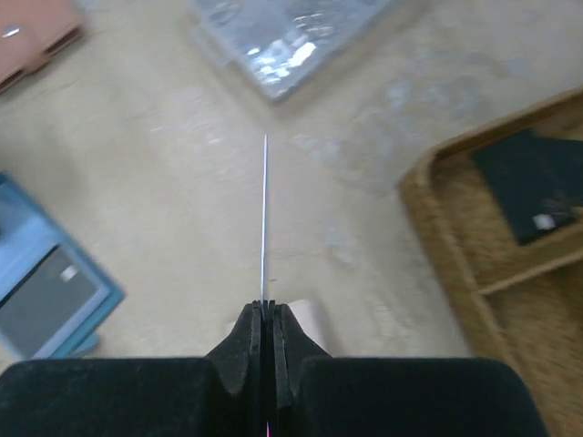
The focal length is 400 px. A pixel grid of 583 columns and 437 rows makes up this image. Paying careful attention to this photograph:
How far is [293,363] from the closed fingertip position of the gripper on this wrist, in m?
0.066

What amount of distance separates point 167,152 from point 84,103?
91 millimetres

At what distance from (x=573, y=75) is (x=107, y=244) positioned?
42.4 centimetres

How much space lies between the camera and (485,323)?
26.4 centimetres

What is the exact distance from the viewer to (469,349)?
0.317 m

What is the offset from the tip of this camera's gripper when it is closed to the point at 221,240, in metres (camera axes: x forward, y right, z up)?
(0.187, -0.050, 0.019)

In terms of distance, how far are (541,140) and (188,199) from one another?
299 mm

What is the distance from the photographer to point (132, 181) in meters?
0.339

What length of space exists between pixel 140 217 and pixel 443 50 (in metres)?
0.299

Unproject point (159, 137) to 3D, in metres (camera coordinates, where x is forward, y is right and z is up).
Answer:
(0.343, -0.116, 0.072)

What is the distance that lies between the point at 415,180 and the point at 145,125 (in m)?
0.233

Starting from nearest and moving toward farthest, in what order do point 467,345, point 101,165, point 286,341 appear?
point 286,341
point 467,345
point 101,165

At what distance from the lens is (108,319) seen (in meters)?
0.326

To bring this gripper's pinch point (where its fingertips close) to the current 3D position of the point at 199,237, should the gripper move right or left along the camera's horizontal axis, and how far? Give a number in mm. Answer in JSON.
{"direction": "left", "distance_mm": 70}

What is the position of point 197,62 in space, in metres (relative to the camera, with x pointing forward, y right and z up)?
(0.350, -0.085, 0.140)

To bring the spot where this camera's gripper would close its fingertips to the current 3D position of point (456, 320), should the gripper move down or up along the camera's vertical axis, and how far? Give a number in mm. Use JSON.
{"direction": "down", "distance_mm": 45}

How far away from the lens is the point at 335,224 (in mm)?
333

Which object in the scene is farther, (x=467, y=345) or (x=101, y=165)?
(x=101, y=165)

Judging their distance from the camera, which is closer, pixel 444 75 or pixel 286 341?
pixel 286 341

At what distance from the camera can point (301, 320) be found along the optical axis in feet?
0.981

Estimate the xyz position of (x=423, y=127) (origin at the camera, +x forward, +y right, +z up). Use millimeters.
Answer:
(341, 111, 78)

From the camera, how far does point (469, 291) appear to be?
0.879ft

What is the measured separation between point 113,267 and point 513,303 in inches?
13.05

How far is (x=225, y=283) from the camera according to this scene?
0.328 meters

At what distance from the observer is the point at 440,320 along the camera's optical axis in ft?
1.059

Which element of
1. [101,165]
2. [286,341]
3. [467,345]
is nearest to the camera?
[286,341]

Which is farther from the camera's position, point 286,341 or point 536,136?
point 536,136
